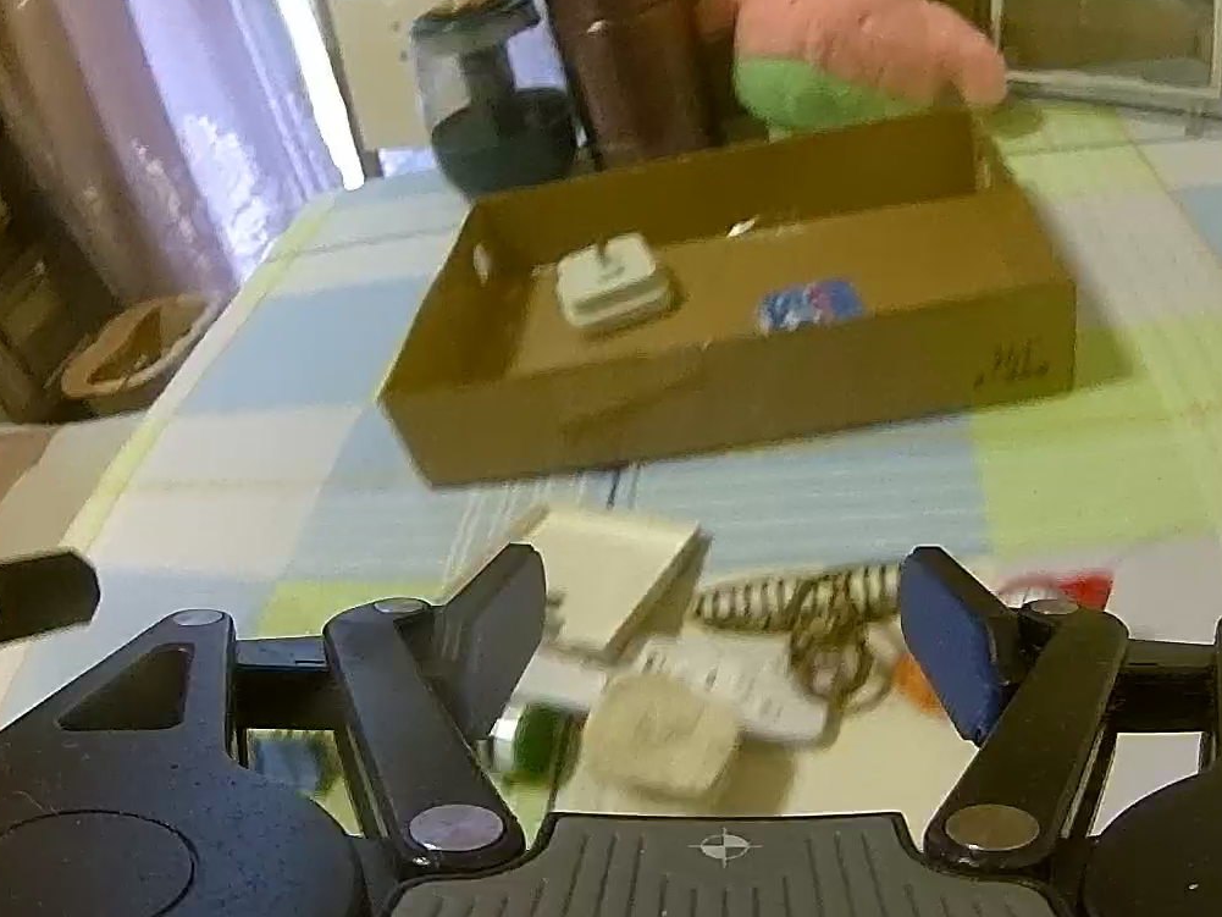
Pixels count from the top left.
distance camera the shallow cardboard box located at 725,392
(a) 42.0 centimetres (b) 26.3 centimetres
a
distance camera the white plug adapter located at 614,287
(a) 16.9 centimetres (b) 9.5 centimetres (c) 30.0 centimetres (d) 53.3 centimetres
d
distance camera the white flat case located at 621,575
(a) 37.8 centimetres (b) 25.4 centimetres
a
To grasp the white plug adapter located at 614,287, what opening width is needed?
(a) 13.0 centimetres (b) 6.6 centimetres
b
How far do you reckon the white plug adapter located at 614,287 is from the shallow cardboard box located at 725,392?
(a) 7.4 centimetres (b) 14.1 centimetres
b
